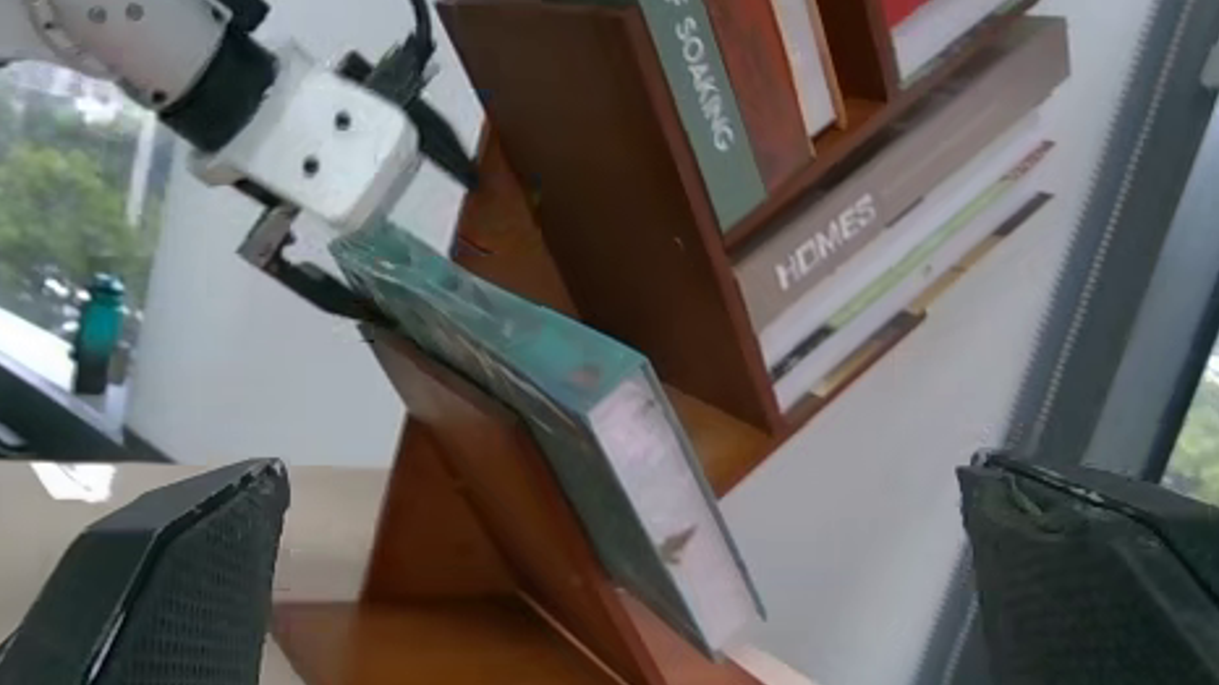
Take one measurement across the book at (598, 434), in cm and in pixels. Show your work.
Real size ≈ 22.7 cm
Edge pixels: (436, 252), (760, 614)
Size in the image = sqrt((760 - 436)^2 + (614 - 252)^2) = 486 px
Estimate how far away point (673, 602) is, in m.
0.478
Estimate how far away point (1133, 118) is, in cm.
80.0
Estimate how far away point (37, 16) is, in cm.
35.6
